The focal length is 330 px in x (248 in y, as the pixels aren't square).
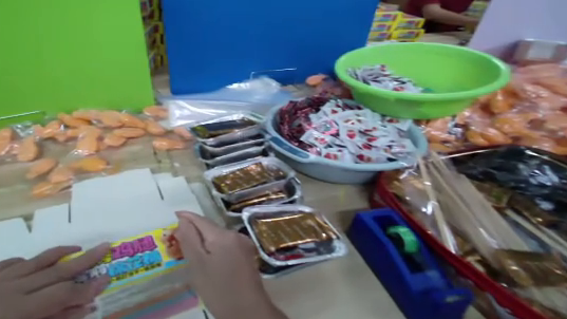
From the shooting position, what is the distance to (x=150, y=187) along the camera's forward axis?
544mm

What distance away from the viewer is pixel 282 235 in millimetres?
480

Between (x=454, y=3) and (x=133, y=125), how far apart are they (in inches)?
83.69

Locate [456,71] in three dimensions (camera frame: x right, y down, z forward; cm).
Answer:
(40.4, -28.3, 82.9)

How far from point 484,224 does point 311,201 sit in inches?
9.59

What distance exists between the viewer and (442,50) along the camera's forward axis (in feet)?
2.665

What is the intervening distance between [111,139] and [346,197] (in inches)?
18.71

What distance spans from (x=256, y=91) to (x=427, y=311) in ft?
2.286

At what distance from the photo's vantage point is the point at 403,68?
0.837 metres

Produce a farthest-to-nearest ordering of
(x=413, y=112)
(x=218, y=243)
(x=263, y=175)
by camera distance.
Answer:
1. (x=413, y=112)
2. (x=263, y=175)
3. (x=218, y=243)

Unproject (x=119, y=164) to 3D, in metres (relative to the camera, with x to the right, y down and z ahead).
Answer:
(-0.317, 0.015, 0.612)

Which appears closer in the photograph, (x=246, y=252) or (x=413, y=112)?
(x=246, y=252)

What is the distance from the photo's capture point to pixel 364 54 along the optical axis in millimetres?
785

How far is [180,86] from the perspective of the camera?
2.808 feet

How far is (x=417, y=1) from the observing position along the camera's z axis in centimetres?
183.1

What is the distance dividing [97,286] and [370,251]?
0.348 meters

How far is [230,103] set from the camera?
0.888 meters

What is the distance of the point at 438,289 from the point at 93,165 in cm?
55.4

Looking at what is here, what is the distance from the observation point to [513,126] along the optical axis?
2.592 feet

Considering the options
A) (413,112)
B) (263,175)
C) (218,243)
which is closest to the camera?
(218,243)

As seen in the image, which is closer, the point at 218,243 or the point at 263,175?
the point at 218,243

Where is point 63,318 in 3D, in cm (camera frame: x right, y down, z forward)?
(-16.5, 15.5, 26.2)
